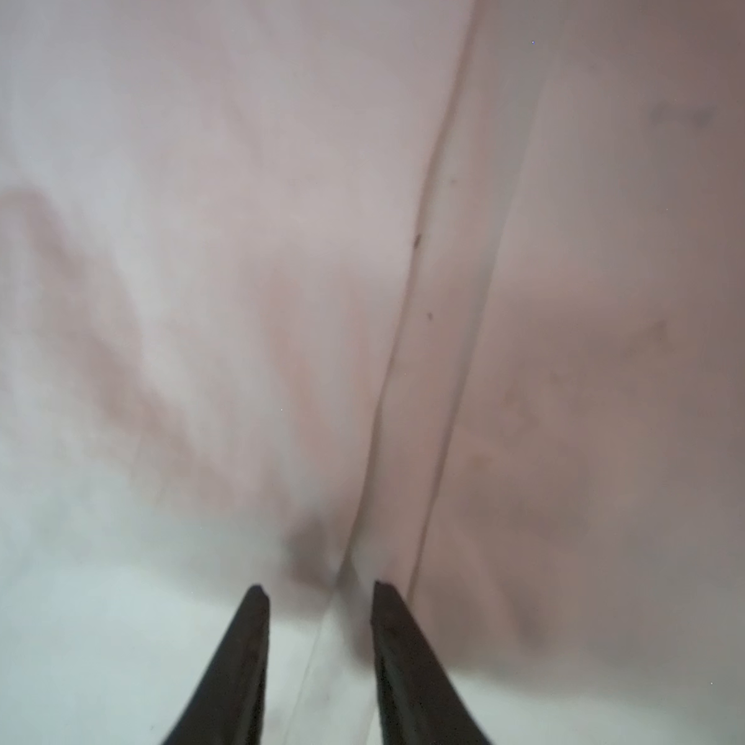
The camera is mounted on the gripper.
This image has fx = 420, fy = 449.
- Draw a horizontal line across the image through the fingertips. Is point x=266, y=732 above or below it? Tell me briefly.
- In the image, point x=266, y=732 is below the fingertips.
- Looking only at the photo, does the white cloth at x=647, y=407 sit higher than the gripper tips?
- Yes.
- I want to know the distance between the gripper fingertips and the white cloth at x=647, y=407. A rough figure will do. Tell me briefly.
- Approximately 3 in.
